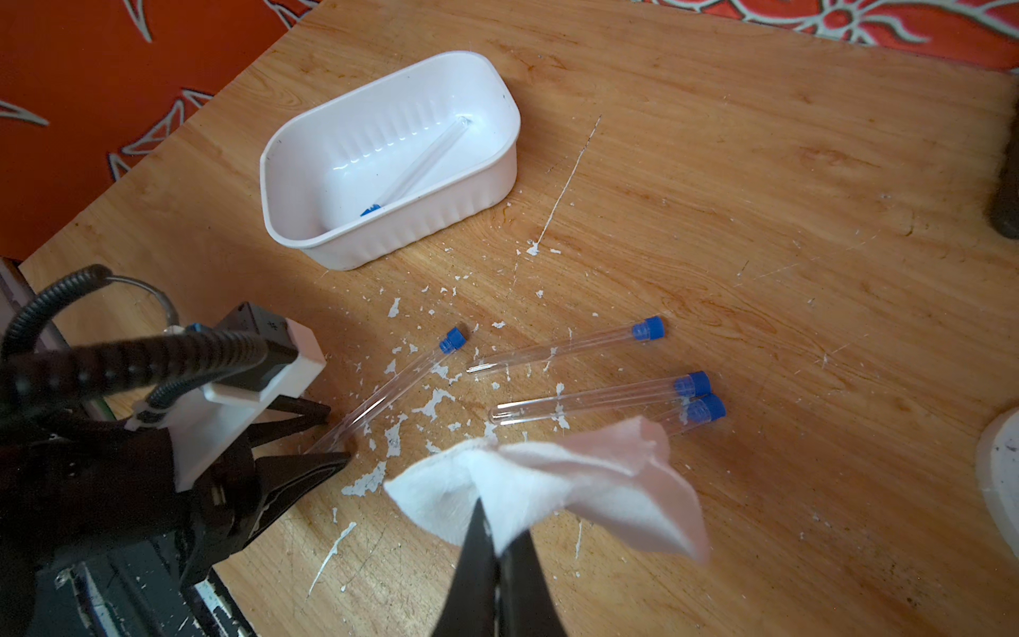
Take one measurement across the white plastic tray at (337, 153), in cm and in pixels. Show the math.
Physical span ≈ 17.1 cm
Edge pixels: (356, 89), (422, 236)
Span in pixels = √((422 - 356)² + (236 - 89)²) = 161 px
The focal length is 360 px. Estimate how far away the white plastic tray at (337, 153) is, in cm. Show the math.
Distance from the camera = focal length · physical span / span in pixels = 360 · 17.1 / 161 = 38.2 cm
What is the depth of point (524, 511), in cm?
8.3
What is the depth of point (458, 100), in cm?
40.6
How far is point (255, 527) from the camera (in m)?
0.223
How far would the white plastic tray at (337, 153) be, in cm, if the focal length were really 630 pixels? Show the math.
Distance from the camera = focal length · physical span / span in pixels = 630 · 17.1 / 161 = 66.9 cm
